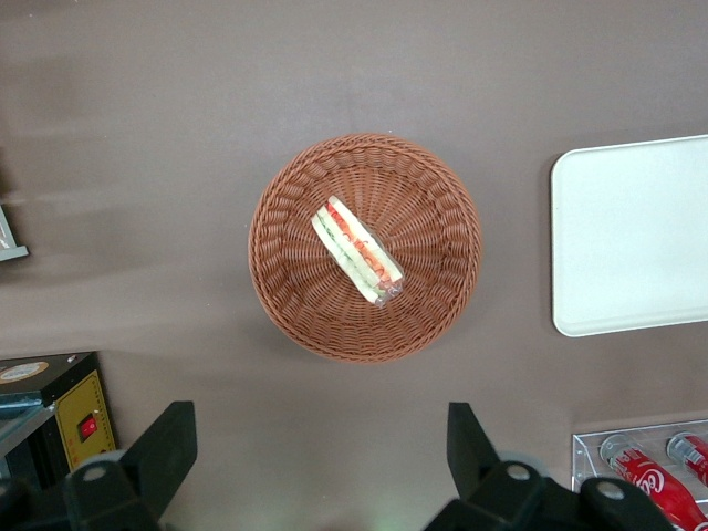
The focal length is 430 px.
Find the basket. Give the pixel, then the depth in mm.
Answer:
[443, 195], 542 mm

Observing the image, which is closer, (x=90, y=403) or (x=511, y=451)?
(x=90, y=403)

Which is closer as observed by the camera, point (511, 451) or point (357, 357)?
point (357, 357)

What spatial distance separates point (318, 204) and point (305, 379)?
0.846 ft

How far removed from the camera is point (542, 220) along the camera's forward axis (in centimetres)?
59.1

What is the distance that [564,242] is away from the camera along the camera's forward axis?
597 mm

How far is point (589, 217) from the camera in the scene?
59.1cm

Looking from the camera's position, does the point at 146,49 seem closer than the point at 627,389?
Yes

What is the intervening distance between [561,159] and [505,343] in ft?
0.877

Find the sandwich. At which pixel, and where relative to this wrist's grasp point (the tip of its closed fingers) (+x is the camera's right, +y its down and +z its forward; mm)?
[356,251], offset (12, -75, 330)

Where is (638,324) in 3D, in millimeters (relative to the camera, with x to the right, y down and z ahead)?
(414, 78, 627)

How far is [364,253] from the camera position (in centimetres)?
49.1

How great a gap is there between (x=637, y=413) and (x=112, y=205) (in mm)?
827

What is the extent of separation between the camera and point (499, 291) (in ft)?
2.006

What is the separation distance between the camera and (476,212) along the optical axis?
1.738 ft

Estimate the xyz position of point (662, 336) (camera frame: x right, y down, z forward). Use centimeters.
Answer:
(45.5, 9.8, 63.6)

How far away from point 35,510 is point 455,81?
575 millimetres

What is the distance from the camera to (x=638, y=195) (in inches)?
23.10

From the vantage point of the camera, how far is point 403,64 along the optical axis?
1.776 ft
